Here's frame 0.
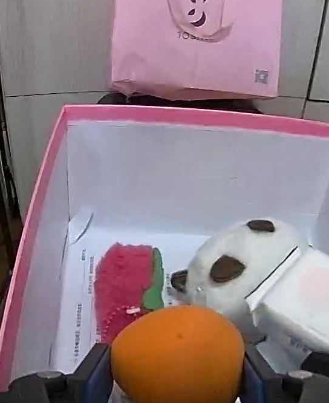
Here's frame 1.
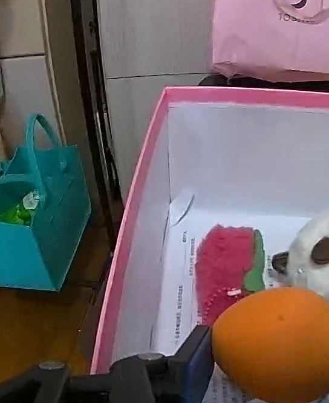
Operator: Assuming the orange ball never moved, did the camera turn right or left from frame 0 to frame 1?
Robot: left
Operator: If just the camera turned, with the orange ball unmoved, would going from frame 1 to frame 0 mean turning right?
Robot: yes
